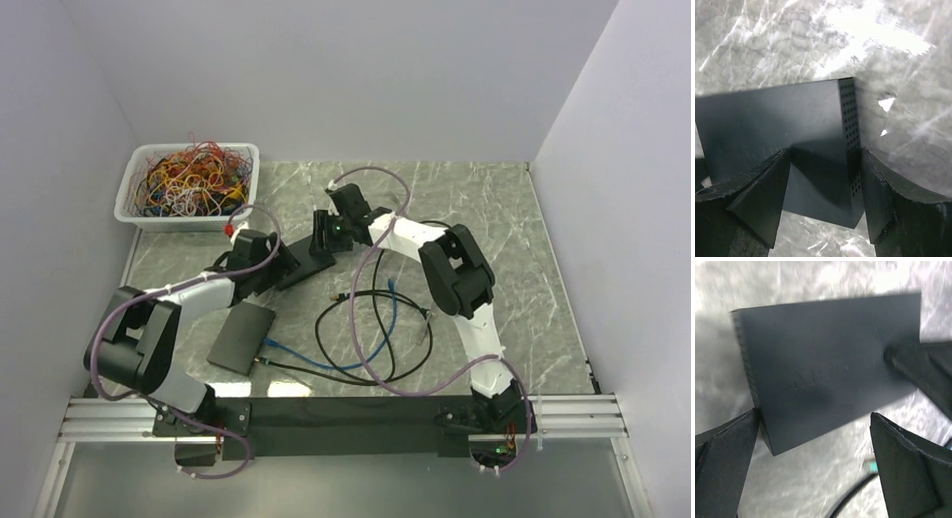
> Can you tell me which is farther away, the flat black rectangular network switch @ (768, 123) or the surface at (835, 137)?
the flat black rectangular network switch @ (768, 123)
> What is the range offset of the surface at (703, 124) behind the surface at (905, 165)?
6.4 cm
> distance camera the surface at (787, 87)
13.9 cm
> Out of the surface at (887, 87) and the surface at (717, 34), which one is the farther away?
the surface at (717, 34)
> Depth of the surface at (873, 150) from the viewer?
14.5 cm
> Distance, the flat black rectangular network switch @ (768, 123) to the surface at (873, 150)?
7.7 cm
